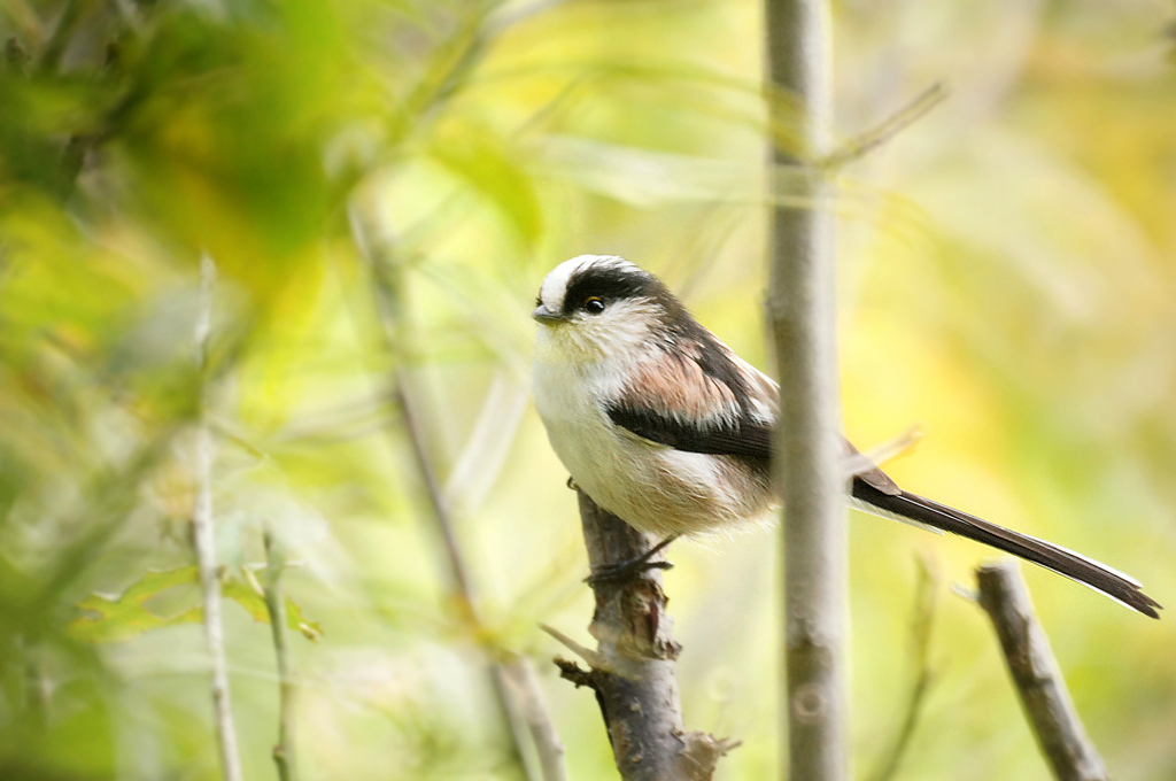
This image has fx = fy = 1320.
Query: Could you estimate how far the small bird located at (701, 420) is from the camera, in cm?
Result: The depth is 28.4 centimetres.
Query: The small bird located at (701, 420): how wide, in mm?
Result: Maybe 42 millimetres.
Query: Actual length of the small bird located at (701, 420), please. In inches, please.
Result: 5.7 inches end to end.
